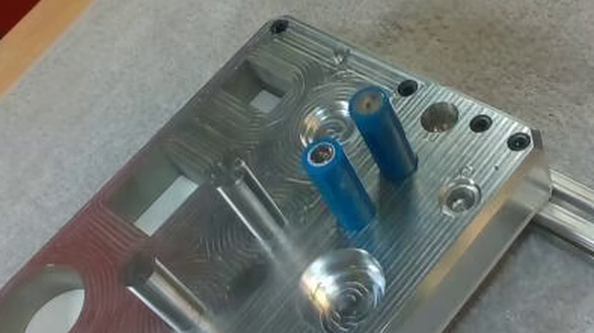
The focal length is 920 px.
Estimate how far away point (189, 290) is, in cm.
41.8
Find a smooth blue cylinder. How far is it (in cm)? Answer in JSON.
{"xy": [327, 166], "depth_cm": 37.4}
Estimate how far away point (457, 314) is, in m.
0.44
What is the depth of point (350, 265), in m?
0.40
